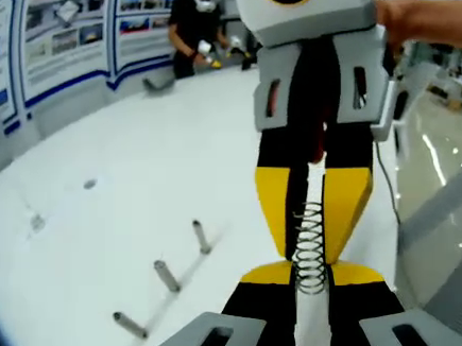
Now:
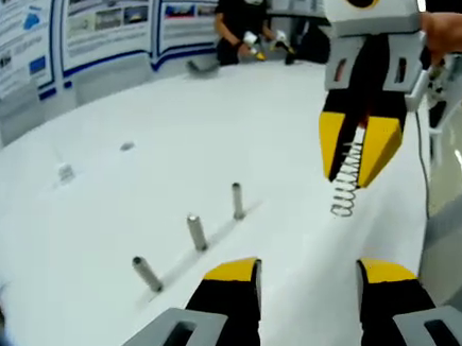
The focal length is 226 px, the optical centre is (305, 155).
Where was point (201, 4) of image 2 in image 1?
[155, 16]
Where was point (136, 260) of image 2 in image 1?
[115, 315]
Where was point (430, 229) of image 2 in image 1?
[403, 234]
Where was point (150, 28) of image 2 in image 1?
[106, 46]
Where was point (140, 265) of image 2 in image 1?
[121, 320]
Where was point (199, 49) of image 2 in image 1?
[155, 63]
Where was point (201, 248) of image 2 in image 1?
[175, 290]
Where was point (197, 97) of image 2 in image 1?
[153, 118]
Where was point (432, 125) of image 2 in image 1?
[396, 117]
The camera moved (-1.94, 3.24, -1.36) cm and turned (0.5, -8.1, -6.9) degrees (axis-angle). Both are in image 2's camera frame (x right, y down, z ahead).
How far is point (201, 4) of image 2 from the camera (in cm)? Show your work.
In image 1: (155, 16)
Lens distortion: too large to triangulate
Depth by eye ≈ 184.8 cm
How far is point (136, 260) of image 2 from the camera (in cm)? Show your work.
In image 1: (115, 315)
Lens distortion: too large to triangulate
Depth by eye ≈ 15.0 cm
